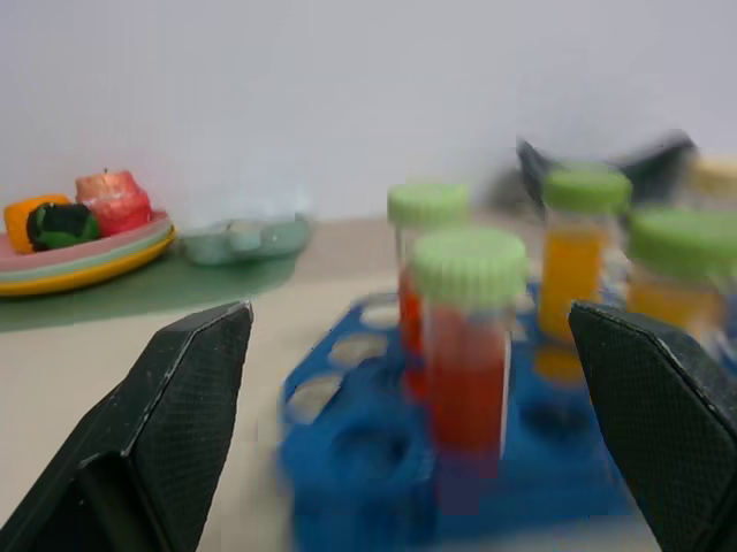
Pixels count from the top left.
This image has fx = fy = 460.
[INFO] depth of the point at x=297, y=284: 41.1 centimeters.
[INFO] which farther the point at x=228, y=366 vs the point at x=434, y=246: The point at x=434, y=246.
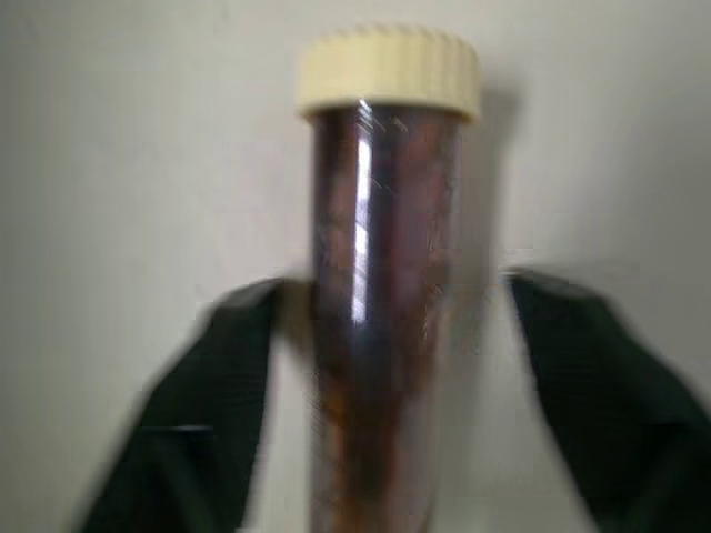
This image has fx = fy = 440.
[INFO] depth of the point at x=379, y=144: 7.1 centimeters.
